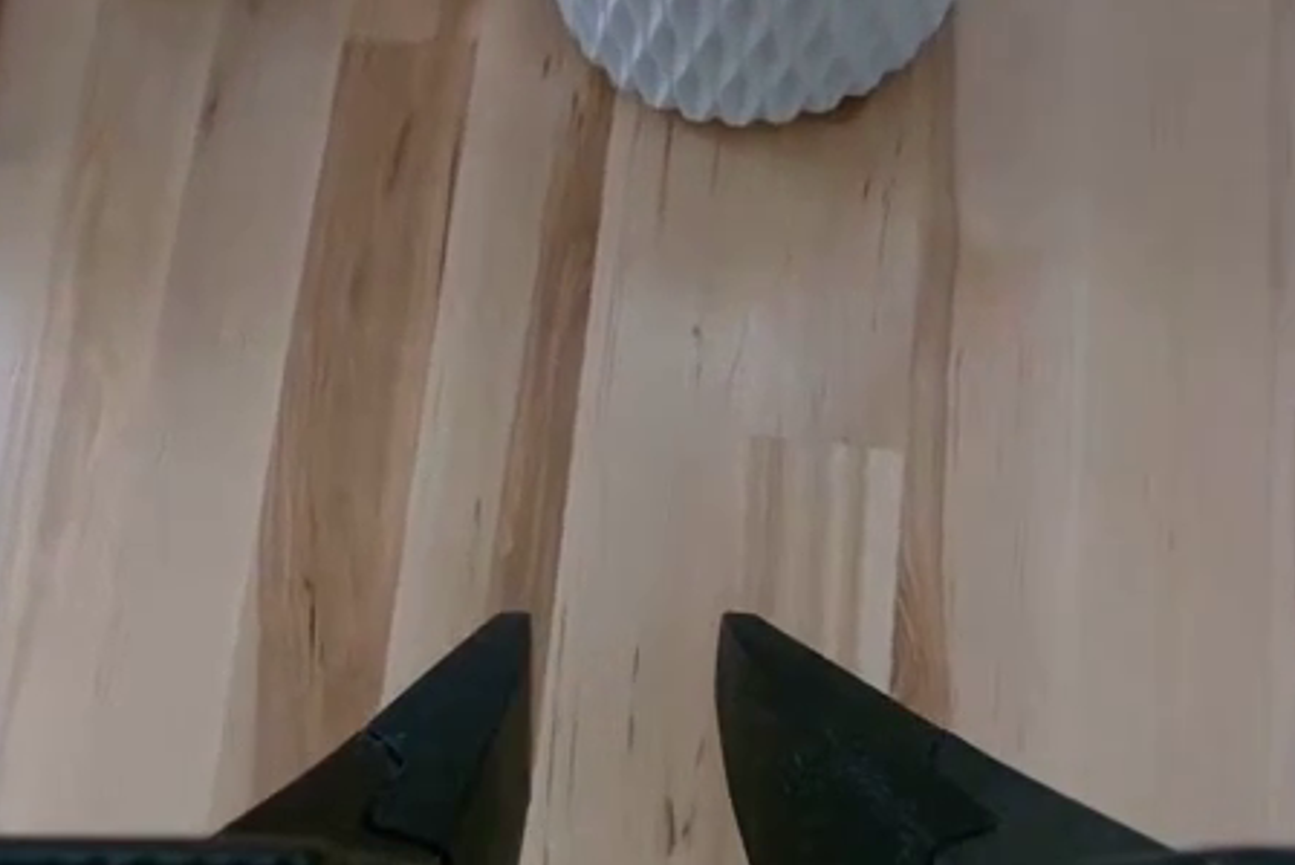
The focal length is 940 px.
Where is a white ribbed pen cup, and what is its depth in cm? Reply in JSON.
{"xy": [741, 41], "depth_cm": 22.7}
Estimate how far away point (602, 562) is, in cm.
25.3
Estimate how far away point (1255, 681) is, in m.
0.23
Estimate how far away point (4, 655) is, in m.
0.27
